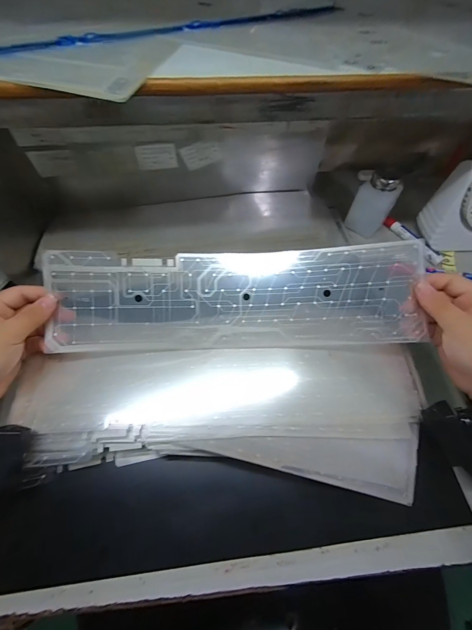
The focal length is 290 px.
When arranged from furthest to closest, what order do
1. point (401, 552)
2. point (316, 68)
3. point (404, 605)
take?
1. point (404, 605)
2. point (401, 552)
3. point (316, 68)

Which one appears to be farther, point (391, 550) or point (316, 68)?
point (391, 550)

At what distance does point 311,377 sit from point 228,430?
0.11m

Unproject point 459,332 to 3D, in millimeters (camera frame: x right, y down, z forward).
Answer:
(217, 16, 281)

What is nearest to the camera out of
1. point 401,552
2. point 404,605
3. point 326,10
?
point 401,552

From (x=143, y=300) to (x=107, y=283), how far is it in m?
0.04

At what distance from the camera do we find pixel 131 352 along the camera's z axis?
0.33 metres

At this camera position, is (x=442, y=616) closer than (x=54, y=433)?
No

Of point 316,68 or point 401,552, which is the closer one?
point 316,68

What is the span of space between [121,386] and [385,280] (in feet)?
1.03

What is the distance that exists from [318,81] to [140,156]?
295 mm

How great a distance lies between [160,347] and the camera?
335 millimetres

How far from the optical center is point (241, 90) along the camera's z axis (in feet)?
0.81

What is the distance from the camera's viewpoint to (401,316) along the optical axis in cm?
32.1

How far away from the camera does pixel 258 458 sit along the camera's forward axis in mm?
294

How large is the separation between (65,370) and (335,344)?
30.5 centimetres

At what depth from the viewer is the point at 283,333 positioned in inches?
13.34

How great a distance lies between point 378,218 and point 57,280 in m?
0.47

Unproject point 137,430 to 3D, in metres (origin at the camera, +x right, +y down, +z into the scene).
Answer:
(-0.101, 0.118, 0.298)

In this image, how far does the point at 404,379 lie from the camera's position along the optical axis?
12.96 inches

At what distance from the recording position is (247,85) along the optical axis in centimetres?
24.5

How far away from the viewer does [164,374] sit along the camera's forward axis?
328 mm

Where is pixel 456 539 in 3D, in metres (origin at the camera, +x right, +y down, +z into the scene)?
(0.218, 0.221, 0.287)
